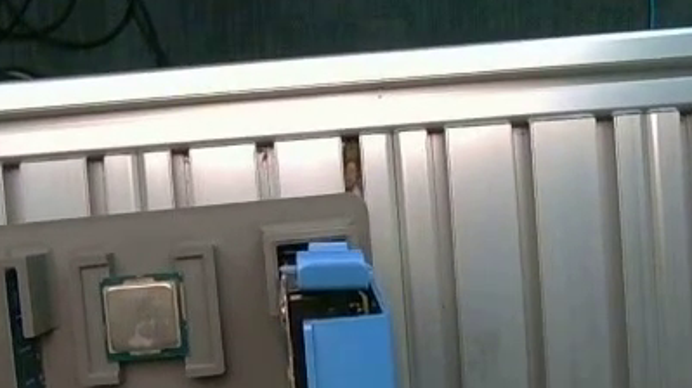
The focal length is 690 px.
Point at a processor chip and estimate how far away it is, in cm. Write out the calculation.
Location: (143, 307)
Edge pixels: (140, 277), (147, 357)
Size in the image = sqrt((147 - 140)**2 + (357 - 277)**2) = 80 px
Actual size ~ 3.6 cm
Distance from the camera = focal length * actual size / size in the image = 690 * 3.6 / 80 = 31.1 cm
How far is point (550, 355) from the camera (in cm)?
32.4
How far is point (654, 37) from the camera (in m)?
0.317
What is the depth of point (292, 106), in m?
0.321
